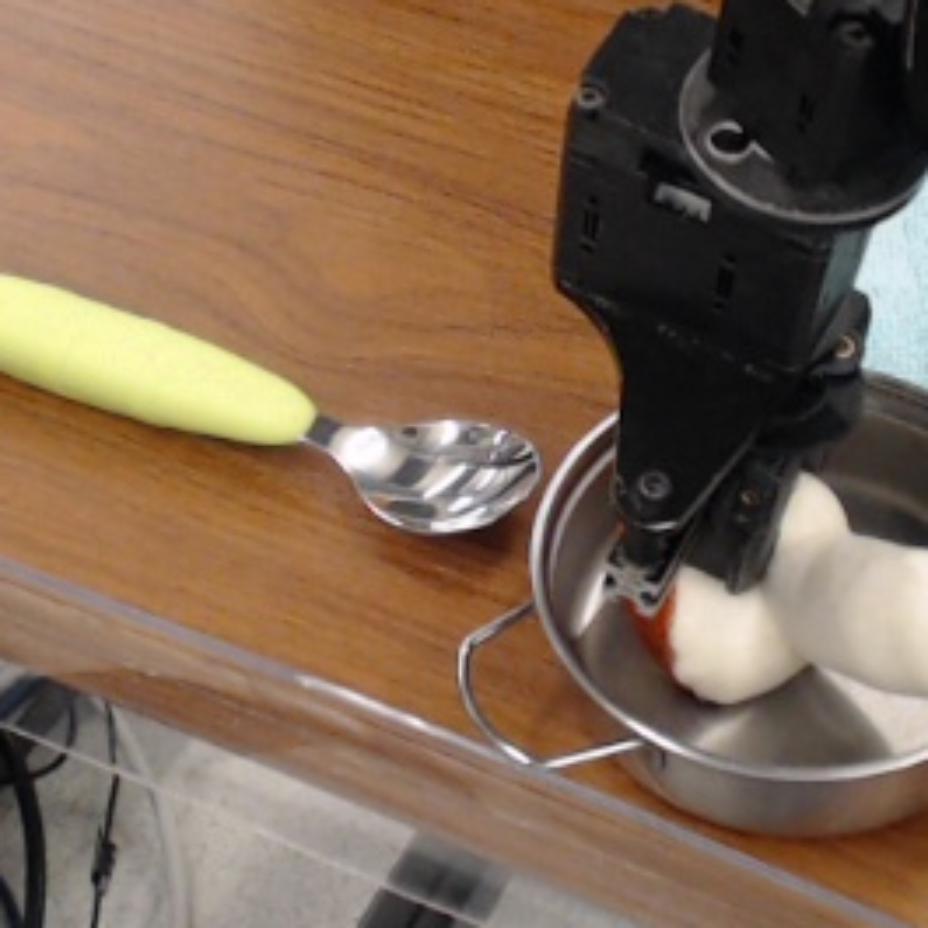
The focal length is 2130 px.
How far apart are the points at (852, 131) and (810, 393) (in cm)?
10.3
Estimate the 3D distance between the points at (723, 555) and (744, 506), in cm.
3.4
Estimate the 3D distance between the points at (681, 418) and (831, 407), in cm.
6.3
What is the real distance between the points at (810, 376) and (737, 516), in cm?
4.0
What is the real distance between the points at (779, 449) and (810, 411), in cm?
4.4
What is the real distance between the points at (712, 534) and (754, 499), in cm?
3.3
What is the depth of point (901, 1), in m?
0.294
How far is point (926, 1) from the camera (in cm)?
27.4
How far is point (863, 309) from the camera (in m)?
0.381
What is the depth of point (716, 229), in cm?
33.3
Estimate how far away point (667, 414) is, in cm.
34.5
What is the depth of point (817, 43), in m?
0.297
